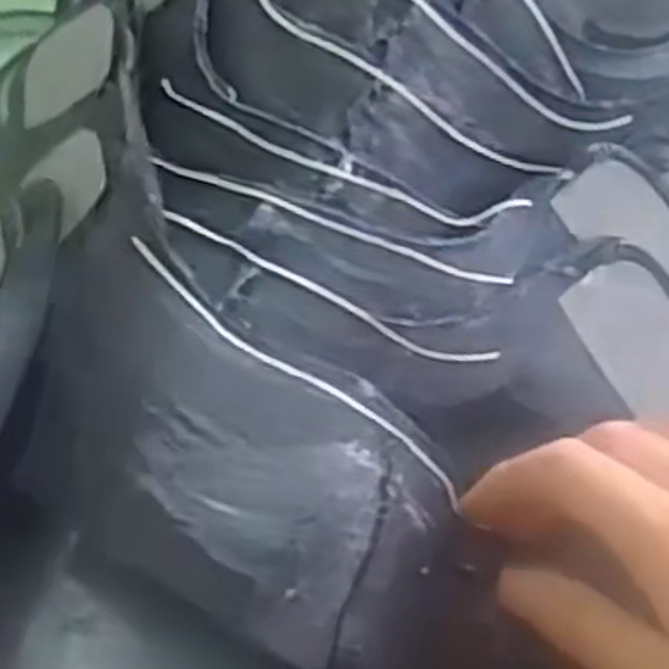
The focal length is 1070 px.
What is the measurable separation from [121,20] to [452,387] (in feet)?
0.546

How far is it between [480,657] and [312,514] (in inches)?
3.29

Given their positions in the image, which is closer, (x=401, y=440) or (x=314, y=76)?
(x=401, y=440)

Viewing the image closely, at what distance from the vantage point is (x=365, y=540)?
0.287 meters

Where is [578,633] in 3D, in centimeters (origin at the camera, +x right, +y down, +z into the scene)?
(6.5, 8.0, 27.9)

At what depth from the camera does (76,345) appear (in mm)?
306

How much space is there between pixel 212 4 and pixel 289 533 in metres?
0.196

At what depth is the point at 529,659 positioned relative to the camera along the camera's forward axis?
1.057 ft

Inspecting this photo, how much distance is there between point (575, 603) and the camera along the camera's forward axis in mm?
281

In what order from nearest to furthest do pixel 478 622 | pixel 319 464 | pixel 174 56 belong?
pixel 319 464 → pixel 478 622 → pixel 174 56

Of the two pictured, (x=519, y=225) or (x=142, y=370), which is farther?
(x=519, y=225)

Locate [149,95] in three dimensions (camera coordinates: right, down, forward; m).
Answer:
(-0.063, -0.081, 0.374)

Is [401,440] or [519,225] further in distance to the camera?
[519,225]

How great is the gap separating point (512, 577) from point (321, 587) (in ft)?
0.183

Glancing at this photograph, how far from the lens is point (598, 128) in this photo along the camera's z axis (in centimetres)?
38.5

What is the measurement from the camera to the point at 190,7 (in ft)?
1.250

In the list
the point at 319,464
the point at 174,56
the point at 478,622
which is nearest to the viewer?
the point at 319,464

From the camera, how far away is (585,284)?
35.0 cm

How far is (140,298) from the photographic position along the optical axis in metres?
0.302

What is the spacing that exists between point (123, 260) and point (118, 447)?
55 mm

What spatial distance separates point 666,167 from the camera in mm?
380

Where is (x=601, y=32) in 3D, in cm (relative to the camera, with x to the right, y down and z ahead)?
(10.2, -11.4, 41.9)

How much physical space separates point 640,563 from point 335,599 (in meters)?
0.080
